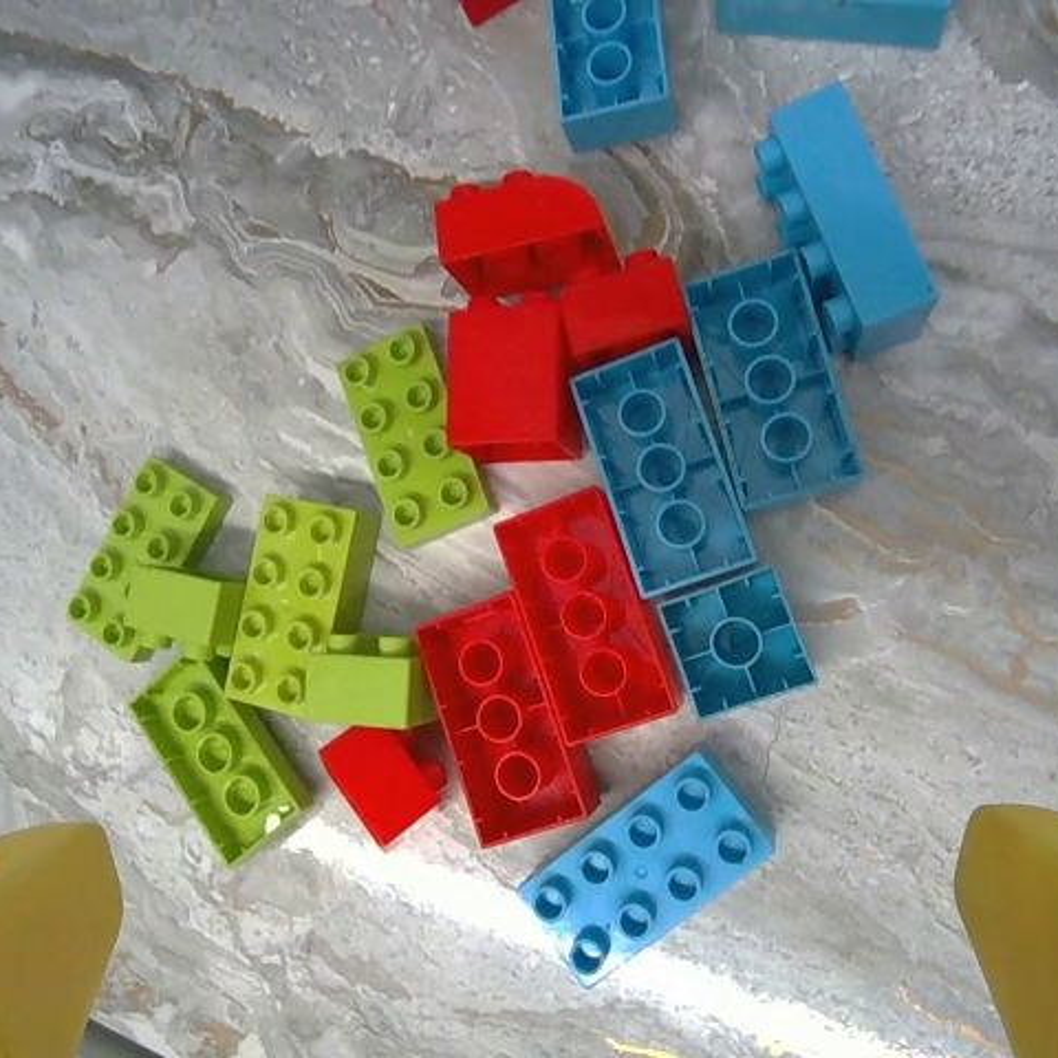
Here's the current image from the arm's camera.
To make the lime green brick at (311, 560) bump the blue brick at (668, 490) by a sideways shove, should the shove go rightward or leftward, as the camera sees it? rightward
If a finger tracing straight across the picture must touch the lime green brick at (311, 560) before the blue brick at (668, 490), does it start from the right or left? left
